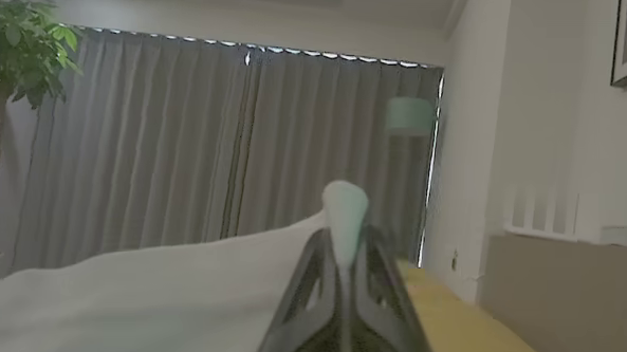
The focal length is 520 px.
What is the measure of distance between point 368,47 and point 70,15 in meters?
2.32

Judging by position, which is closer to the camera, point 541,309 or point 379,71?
point 541,309

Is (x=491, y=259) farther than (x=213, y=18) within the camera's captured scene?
No

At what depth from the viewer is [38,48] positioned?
3.38 meters

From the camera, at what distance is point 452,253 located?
2.40 metres

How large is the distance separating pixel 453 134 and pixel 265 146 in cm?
154.1

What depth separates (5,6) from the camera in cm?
330.9

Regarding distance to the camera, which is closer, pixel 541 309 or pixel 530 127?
pixel 541 309

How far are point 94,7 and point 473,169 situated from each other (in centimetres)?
332.7

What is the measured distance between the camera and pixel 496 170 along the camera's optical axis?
1.83 metres

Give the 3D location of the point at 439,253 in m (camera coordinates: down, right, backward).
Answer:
(0.427, 0.694, -2.820)

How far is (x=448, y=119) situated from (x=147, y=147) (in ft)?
7.42

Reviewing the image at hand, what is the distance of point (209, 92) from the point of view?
4.05 m

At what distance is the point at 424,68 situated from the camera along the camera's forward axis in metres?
3.95

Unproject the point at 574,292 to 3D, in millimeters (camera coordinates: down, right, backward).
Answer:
(232, 521, -998)

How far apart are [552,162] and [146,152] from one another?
10.114ft

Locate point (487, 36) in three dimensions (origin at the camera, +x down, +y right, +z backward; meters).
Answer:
(-0.616, 0.771, -2.287)

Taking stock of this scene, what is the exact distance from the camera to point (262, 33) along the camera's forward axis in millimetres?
4034

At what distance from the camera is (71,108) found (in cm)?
413.7

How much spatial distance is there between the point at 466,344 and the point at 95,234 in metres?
3.60

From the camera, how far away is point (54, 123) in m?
4.14

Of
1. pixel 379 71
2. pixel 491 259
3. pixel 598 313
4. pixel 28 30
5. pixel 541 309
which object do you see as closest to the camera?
pixel 598 313

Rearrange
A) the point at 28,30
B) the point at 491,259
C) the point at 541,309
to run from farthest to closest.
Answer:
1. the point at 28,30
2. the point at 491,259
3. the point at 541,309
